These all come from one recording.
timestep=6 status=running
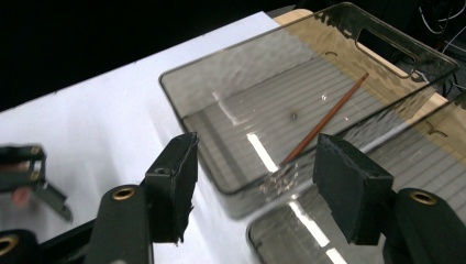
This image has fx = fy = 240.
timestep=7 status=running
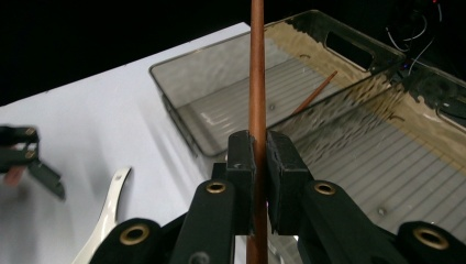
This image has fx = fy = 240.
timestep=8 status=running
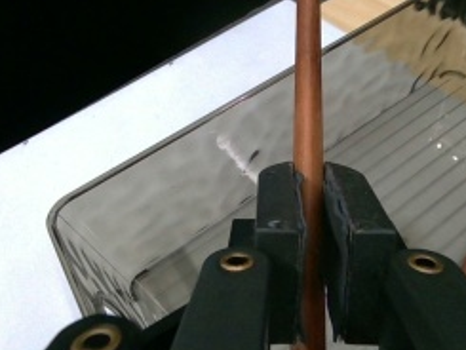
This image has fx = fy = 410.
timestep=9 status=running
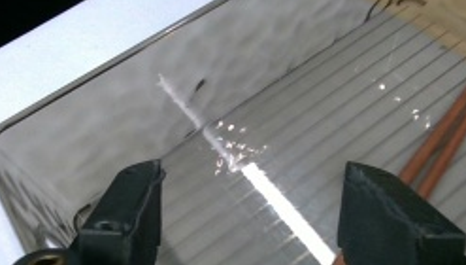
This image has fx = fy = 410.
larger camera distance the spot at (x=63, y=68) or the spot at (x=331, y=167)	the spot at (x=63, y=68)
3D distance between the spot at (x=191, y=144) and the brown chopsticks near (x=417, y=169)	0.12 m
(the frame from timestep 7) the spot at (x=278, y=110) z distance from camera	0.33 m
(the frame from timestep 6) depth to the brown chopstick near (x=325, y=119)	0.29 m
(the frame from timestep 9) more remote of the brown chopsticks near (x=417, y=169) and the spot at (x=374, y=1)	the spot at (x=374, y=1)
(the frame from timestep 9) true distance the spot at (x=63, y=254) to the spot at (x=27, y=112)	0.10 m
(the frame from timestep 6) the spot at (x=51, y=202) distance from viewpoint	0.19 m
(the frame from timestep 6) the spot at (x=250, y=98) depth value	0.32 m
